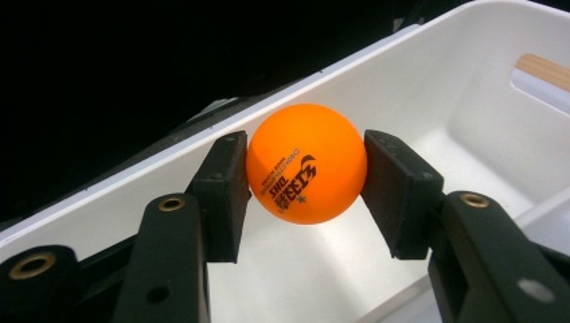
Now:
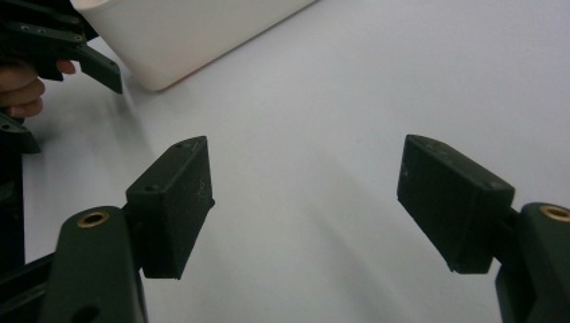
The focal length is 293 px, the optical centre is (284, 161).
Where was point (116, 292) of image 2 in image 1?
on the gripper
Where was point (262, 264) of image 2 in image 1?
out of view
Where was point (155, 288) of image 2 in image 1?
out of view
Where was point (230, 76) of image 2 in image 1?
out of view
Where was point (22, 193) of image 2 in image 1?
out of view
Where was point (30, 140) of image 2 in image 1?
moved
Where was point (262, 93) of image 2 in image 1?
out of view
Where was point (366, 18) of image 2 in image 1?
out of view
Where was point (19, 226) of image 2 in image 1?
out of view
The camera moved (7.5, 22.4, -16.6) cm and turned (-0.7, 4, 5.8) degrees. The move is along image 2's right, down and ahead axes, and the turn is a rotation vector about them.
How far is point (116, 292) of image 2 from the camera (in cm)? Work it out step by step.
Same point in image 1: it moves with the camera, so can't triangulate
Estimated depth ≈ 5.1 cm
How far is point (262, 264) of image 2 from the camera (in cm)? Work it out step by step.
Same point in image 1: out of view, so can't triangulate
Estimated depth ≈ 17.3 cm
